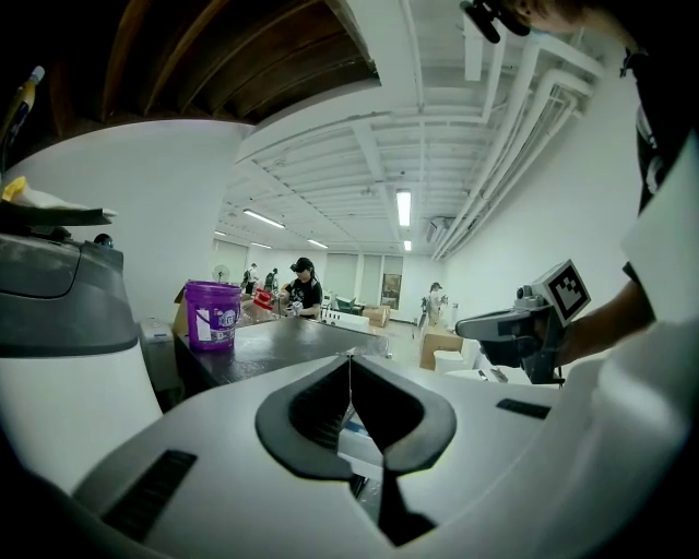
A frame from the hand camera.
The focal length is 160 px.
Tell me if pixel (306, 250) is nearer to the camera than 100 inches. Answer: No
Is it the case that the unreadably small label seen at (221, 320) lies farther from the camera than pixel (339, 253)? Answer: No
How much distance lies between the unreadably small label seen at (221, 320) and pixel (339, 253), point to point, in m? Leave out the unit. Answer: 4.701
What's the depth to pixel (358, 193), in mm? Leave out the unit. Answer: 2726
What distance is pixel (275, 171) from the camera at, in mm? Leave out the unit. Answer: 2186
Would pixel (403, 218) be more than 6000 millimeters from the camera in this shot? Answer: No
